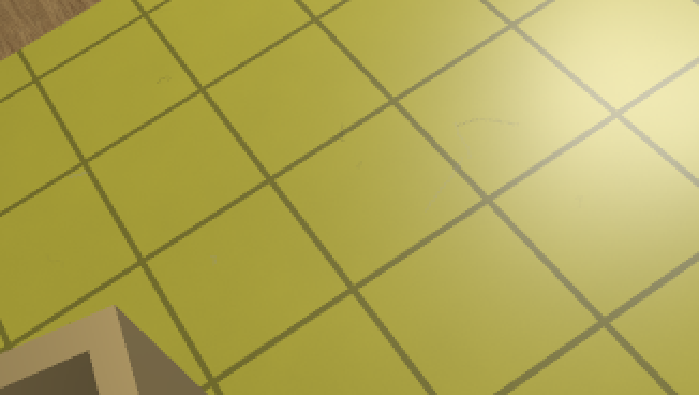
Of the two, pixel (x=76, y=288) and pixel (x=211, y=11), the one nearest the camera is pixel (x=76, y=288).
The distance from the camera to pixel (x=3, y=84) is 28 centimetres.
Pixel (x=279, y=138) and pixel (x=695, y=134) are 13 centimetres apart.
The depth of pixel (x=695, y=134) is 23 centimetres.
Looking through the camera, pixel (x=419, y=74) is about 25 centimetres away.
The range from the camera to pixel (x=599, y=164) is 23 centimetres.
